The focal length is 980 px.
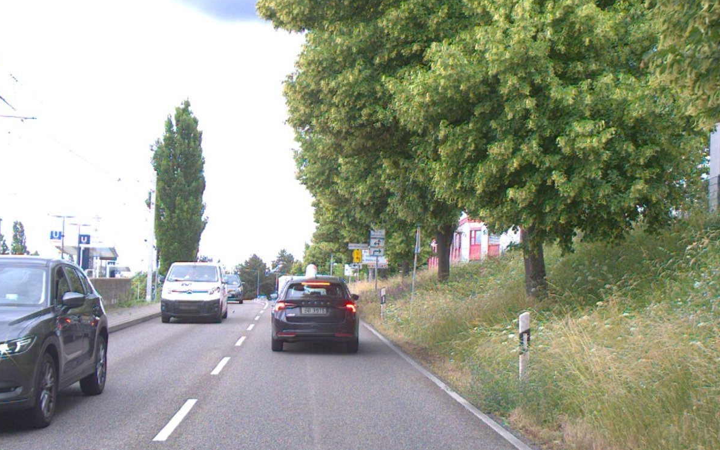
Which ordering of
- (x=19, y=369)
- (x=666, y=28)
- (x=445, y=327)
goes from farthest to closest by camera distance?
(x=445, y=327), (x=19, y=369), (x=666, y=28)

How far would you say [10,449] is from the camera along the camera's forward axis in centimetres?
835

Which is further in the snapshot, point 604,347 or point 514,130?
point 514,130

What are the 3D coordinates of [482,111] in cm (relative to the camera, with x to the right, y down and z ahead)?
(196, -174, 1585)

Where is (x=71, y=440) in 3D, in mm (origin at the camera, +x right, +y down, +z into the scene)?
(-2675, 1900, 8898)

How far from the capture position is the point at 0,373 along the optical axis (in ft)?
31.1

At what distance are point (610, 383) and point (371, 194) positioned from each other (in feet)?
77.4

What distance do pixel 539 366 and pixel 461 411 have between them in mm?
1213

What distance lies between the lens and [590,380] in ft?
29.8

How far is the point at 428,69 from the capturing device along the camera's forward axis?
58.2ft

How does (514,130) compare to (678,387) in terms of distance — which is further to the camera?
(514,130)

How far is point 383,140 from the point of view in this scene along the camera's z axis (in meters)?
19.2

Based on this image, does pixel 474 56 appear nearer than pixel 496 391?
No

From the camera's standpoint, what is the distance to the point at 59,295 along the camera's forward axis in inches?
470

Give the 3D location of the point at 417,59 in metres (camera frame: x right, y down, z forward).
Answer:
(1.04, -2.88, 18.11)

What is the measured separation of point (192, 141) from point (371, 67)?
4643 cm

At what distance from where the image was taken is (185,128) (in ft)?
208

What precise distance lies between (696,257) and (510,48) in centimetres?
436

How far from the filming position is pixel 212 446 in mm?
8724

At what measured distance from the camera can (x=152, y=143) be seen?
208 feet

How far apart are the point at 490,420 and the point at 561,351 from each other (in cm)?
108

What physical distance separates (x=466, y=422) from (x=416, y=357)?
8.18 meters

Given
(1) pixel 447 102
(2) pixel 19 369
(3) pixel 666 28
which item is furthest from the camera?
(1) pixel 447 102
